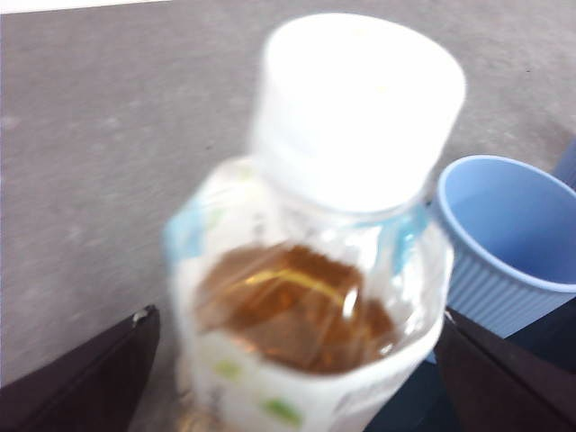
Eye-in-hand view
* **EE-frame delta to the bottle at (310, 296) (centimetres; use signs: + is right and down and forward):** (+0.2, -2.9, -3.6)
